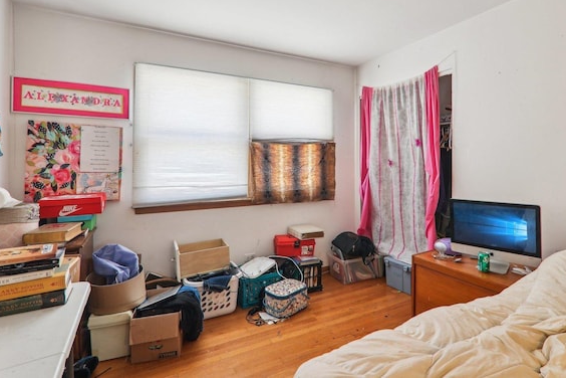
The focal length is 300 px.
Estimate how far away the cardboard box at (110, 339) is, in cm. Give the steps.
Edges: (109, 314), (109, 360)
Actual span ≈ 29.7 cm
Span in the image = 360 - 314 = 46 px
Distance from the camera = focal length × actual span / span in the image = 300 × 29.7 / 46 = 193.7 cm
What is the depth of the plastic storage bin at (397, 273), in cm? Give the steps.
Edges: (384, 256), (410, 294)
Actual span ≈ 44.6 cm
Span in the image = √((410 - 384)² + (294 - 256)²) = 46 px
Distance from the camera = focal length × actual span / span in the image = 300 × 44.6 / 46 = 290.9 cm
